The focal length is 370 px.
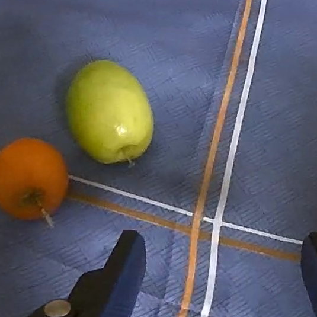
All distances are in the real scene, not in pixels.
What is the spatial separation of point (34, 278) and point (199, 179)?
0.093 meters

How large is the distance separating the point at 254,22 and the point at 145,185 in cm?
12.1

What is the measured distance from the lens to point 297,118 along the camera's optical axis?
0.186 m

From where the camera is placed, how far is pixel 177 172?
0.176 meters

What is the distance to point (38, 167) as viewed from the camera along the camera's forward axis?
14.9cm

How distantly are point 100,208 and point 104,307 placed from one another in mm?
90

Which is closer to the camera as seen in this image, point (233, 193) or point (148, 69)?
point (233, 193)

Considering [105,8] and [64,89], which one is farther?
[105,8]

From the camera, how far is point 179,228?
16.7 centimetres

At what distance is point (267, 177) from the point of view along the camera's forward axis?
17.5 cm

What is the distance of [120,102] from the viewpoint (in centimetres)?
15.5

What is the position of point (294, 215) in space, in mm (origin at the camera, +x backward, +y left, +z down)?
(-168, -66, 29)

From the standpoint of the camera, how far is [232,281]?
0.158 m

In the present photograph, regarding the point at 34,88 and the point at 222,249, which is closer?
the point at 222,249

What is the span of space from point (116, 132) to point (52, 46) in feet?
0.280

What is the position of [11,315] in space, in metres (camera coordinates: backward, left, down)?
(-0.152, 0.072, 0.074)

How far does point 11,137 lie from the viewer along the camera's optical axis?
182mm

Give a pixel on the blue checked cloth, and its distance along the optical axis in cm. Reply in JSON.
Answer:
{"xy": [273, 58], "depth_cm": 19.9}
